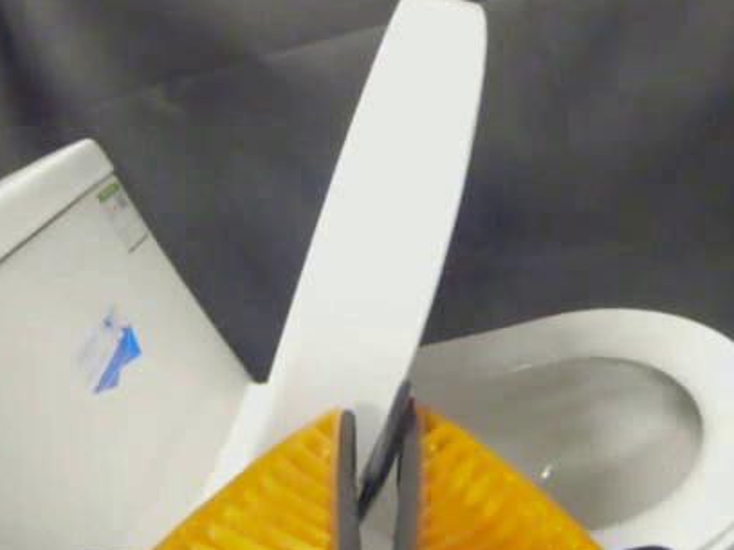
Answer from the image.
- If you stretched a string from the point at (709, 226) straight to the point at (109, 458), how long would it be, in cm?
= 78.3
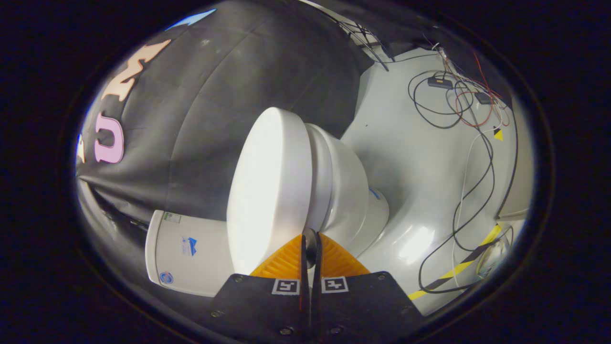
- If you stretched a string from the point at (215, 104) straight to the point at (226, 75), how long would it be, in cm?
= 14.4
